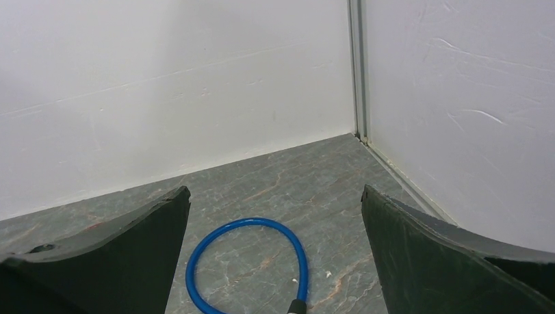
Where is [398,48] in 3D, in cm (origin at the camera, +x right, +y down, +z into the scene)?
(21.7, -19.4, 52.7)

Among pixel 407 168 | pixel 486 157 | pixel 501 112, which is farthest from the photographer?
pixel 407 168

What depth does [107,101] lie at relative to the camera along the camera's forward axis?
63.9cm

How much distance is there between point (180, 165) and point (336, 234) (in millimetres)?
442

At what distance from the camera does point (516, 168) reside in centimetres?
34.8

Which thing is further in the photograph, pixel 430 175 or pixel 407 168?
pixel 407 168

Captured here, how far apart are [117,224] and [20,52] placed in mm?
689

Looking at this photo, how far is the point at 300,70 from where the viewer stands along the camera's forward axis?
68.4cm

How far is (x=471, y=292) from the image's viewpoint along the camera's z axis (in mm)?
66

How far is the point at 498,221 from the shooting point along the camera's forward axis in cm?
39.5

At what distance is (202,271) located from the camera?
1.483 ft

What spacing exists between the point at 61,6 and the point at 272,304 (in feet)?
2.101

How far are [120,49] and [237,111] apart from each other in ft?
0.892

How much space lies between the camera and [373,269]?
0.399m

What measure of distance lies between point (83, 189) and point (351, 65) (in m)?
0.715

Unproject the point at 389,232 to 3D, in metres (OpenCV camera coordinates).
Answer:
(0.043, 0.029, 0.113)

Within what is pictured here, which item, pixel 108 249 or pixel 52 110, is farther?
pixel 52 110

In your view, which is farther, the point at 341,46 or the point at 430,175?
the point at 341,46

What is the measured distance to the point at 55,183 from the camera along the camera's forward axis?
27.51 inches

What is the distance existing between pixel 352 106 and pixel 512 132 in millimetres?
429

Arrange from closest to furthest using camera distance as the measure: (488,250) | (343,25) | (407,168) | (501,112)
(488,250)
(501,112)
(407,168)
(343,25)

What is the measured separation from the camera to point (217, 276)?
43.8 centimetres

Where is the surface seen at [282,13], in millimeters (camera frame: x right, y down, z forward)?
(12, -304, 623)
